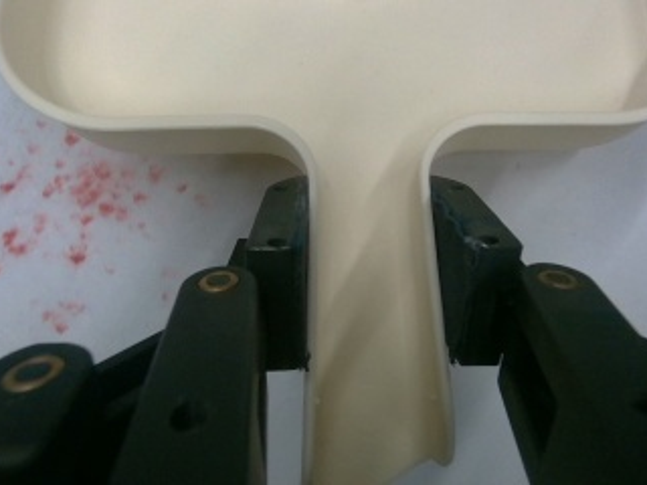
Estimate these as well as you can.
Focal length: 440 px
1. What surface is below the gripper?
It is a plain, pale whitish surface.
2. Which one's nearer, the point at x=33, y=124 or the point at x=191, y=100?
The point at x=191, y=100.
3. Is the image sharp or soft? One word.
Soft
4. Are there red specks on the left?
Yes, there are.
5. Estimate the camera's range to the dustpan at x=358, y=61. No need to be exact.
120 millimeters.
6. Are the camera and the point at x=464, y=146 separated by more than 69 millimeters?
Yes.
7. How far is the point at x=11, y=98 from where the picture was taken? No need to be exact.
139 millimeters.
